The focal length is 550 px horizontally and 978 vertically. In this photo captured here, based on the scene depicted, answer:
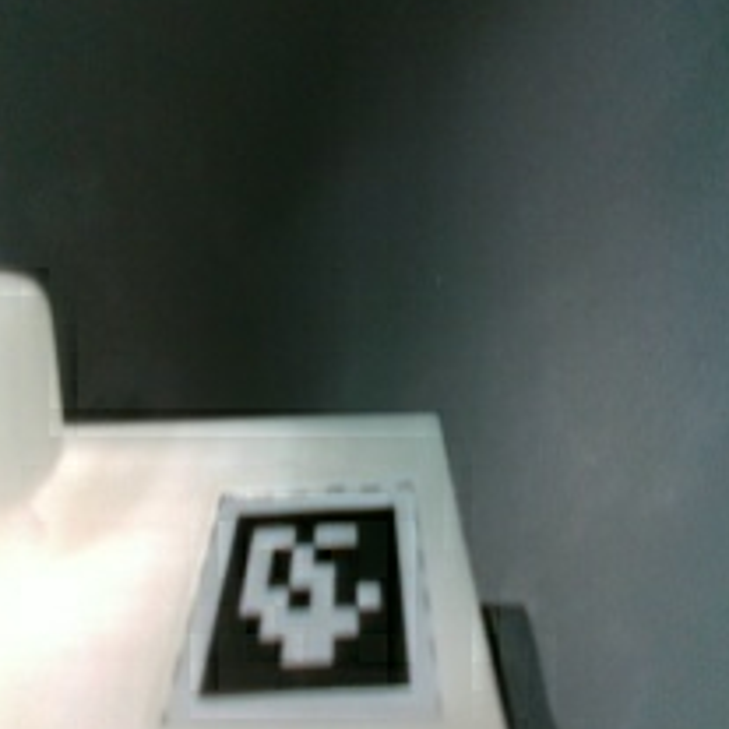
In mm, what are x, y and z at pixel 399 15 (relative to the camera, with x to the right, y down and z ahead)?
(8, -43, 122)

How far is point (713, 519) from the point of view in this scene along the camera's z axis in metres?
0.153

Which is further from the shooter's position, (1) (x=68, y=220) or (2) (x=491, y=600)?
(2) (x=491, y=600)

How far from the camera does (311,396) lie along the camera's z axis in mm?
138

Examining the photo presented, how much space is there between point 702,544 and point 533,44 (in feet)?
0.303

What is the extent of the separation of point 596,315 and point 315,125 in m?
0.074

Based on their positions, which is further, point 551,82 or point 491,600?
point 491,600

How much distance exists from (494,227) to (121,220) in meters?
0.087

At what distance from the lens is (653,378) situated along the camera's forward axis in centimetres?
14.3

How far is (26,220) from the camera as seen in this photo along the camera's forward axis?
125 mm

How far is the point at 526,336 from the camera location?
0.455ft

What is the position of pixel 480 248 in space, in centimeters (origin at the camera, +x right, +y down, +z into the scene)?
(2.8, -1.6, 13.3)

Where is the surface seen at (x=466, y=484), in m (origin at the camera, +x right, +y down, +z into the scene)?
(0.027, 0.018, 0.146)

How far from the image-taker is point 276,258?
131 mm

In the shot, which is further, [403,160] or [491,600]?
[491,600]

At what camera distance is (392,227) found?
0.131 metres

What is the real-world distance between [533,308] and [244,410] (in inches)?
2.87

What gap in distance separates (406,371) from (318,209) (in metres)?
0.032

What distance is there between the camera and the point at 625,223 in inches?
5.30

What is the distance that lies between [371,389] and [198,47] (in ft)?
0.195

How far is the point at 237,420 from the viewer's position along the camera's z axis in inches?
5.44
